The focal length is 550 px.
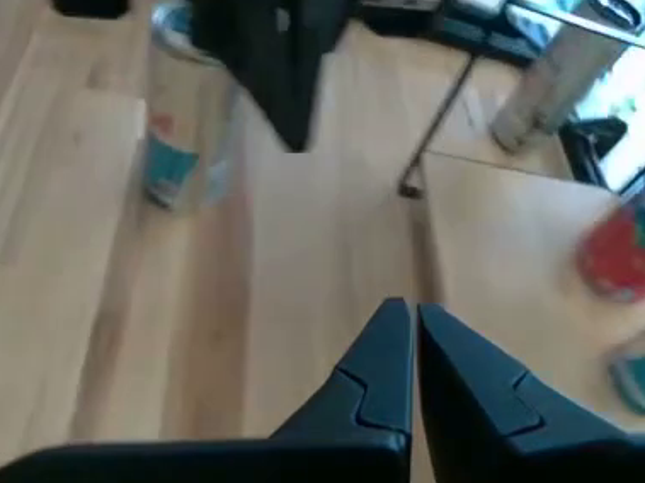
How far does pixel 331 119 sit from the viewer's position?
1.570ft

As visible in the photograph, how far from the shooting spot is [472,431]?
67 mm

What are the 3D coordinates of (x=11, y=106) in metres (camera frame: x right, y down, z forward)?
(-0.208, -0.091, 0.389)

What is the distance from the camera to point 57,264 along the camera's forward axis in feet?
1.107

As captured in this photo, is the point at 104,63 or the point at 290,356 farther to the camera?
the point at 104,63

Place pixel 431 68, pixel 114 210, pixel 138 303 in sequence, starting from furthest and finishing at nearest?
1. pixel 431 68
2. pixel 114 210
3. pixel 138 303

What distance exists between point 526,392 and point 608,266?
35.8 cm

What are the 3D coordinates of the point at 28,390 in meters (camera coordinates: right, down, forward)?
(-0.149, 0.076, 0.297)

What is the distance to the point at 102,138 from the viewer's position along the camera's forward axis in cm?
39.7

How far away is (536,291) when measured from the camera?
37.8 cm

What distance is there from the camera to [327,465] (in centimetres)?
3.5

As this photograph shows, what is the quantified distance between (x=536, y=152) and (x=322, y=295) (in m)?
0.301

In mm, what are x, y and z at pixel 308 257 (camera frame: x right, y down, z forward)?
(-9, 11, 393)

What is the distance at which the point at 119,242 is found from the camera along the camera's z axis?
0.358m

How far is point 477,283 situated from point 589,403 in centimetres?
10.4

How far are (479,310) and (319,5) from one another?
214mm

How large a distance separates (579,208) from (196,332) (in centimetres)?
31.4

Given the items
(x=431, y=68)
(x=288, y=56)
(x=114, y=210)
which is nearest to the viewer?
(x=288, y=56)

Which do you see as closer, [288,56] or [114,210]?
[288,56]

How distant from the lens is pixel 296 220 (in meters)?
0.408

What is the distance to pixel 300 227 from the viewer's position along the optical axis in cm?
40.5

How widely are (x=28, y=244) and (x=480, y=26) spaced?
51.3 centimetres

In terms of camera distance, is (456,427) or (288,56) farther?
(288,56)
